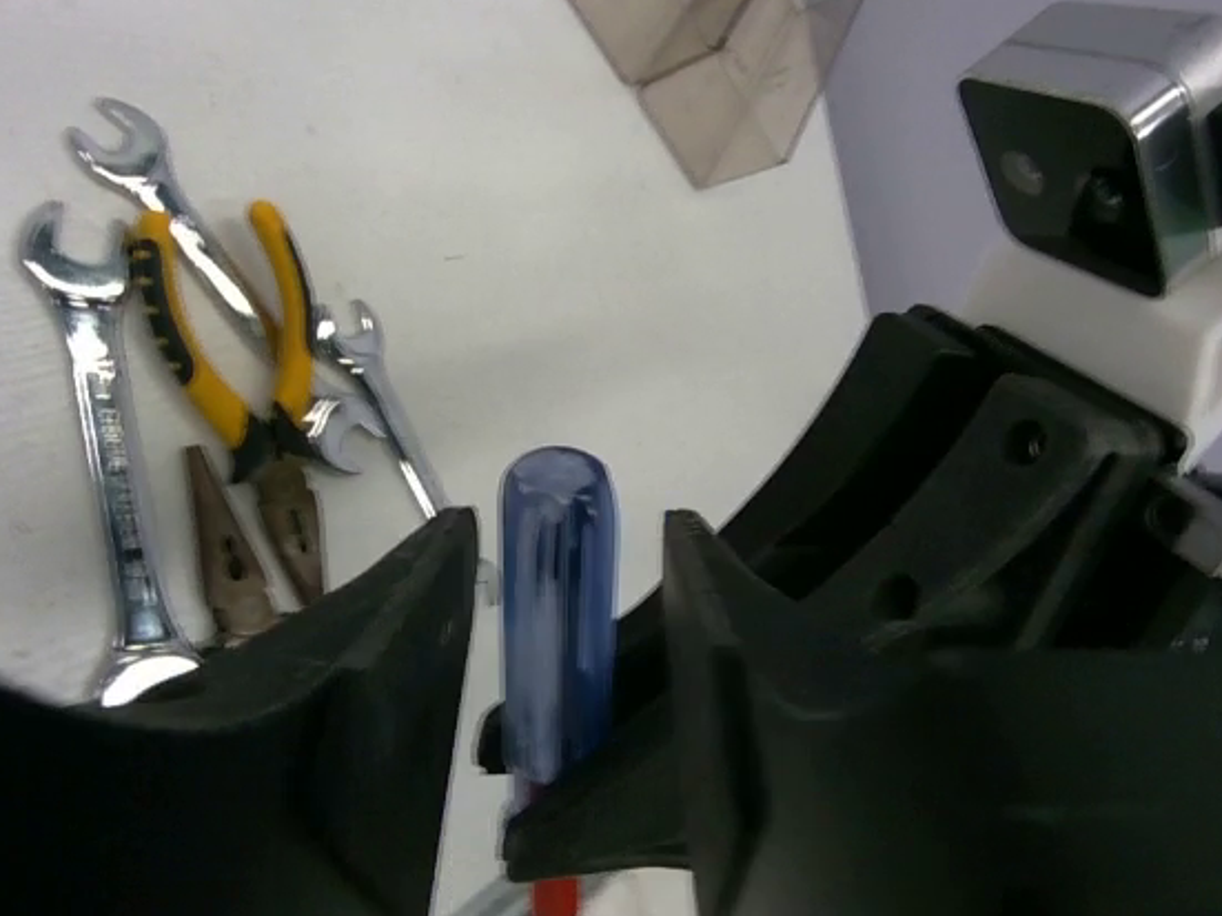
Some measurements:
- Estimate the real-world distance between the screwdriver at [557, 491] and the pliers at [267, 446]. Use centimeters. Number only.
= 19.9
- How long does the screwdriver at [557, 491] measure from end to end? Use centimeters. Number only.
= 5.9
- For a two-finger grasp, how wide is the screwdriver at [557, 491]? Use centimeters. Number only.
= 1.9
- Of the two, the screwdriver at [557, 491] and the pliers at [267, 446], which one is farther back?
= pliers
